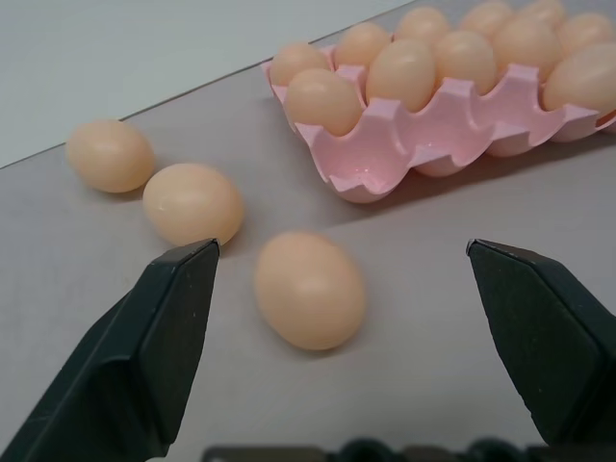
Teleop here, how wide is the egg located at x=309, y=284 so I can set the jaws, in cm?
3.9 centimeters
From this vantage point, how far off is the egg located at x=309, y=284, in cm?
13.0 centimeters
